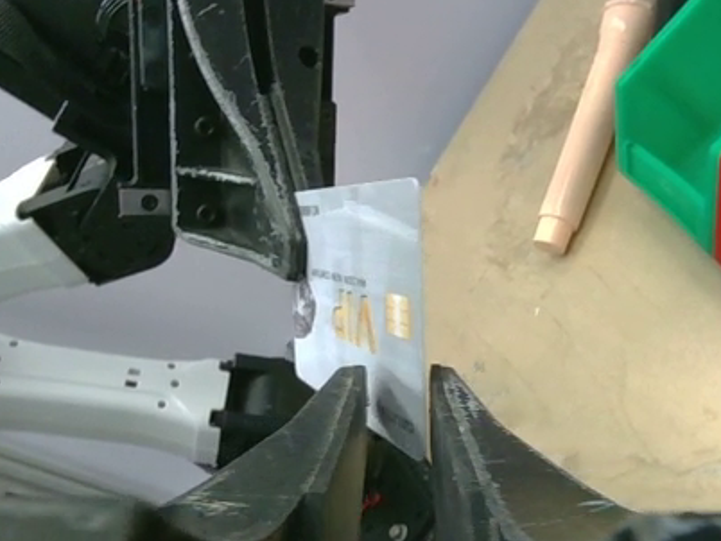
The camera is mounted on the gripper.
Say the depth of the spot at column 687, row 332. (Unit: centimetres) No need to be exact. It's about 40 centimetres away.
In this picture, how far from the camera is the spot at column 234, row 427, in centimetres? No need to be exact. Depth: 49 centimetres.
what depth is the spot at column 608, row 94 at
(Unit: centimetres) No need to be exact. It's about 52 centimetres away.
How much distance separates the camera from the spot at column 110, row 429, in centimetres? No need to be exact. 49 centimetres or so.
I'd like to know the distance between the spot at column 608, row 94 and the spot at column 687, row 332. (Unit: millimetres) The distance is about 207 millimetres.
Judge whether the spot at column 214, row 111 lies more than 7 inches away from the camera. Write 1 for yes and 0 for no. 1
